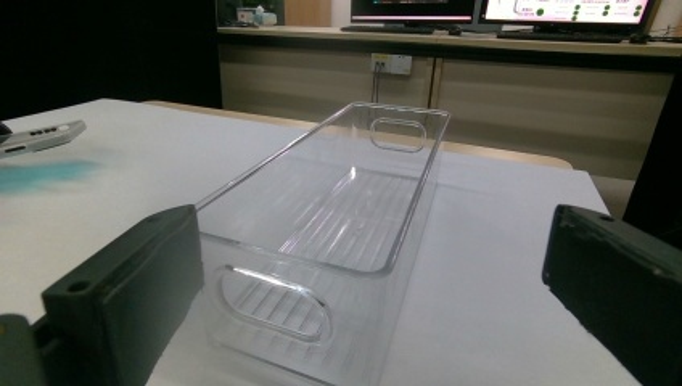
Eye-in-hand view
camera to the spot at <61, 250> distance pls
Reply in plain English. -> The depth is 10.1 in.
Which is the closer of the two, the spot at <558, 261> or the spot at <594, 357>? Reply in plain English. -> The spot at <558, 261> is the nearer one.
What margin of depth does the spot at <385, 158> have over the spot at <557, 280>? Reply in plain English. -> It's 11.1 in deeper.
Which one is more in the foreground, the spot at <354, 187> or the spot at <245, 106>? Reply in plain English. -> The spot at <354, 187>, I think.
